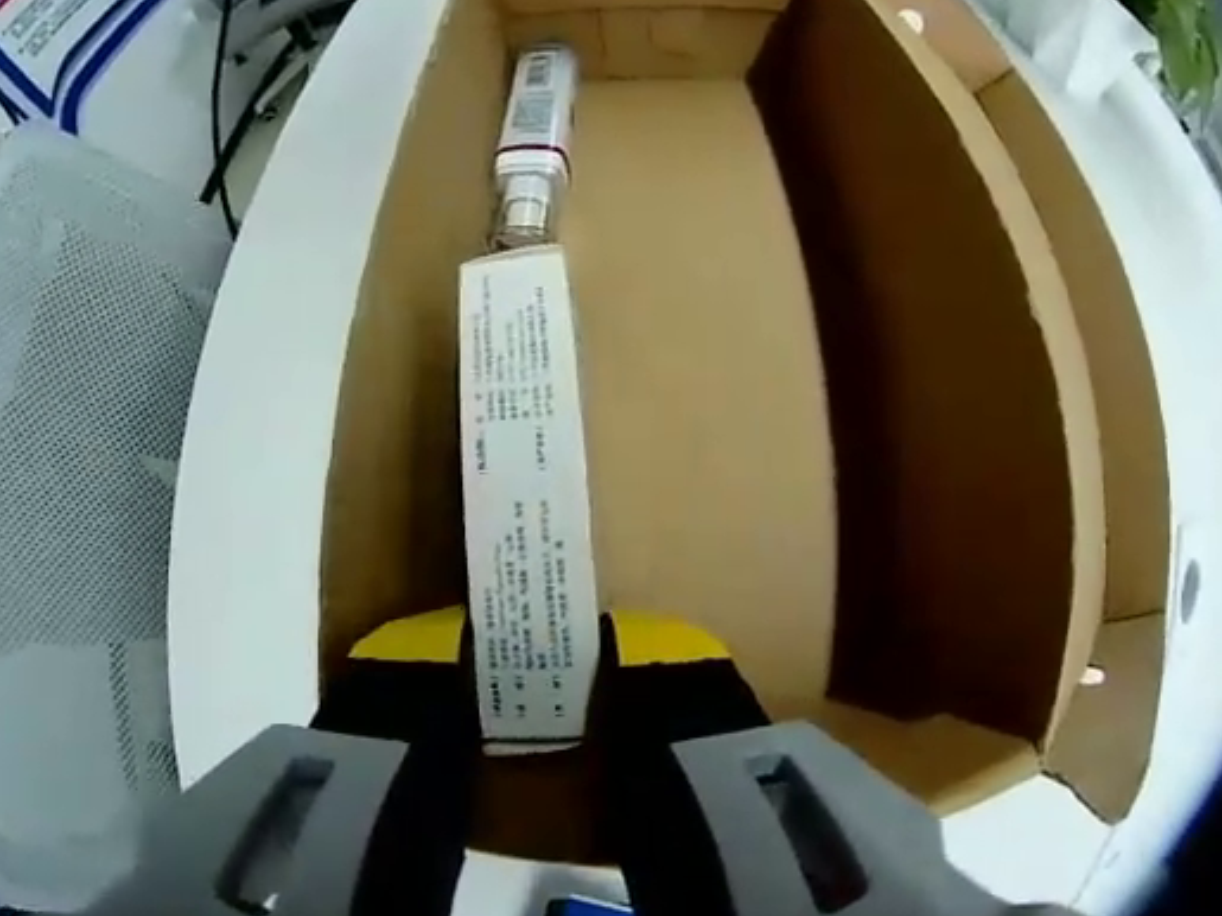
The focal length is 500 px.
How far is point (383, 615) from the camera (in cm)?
10.3
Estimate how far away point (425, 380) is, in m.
0.132
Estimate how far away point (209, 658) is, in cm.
17.0
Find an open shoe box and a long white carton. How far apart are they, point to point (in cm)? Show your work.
Open shoe box: at (715, 307), depth ≈ 17.7 cm
Long white carton: at (530, 497), depth ≈ 10.4 cm
Offset across the image ≈ 8.6 cm
Depth offset = 17.7 - 10.4 = 7.3 cm
Total distance = sqrt(offset across the image^2 + depth offset^2) = sqrt(8.6^2 + 7.3^2) = 11.3 cm
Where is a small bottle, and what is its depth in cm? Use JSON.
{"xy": [530, 141], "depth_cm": 18.1}
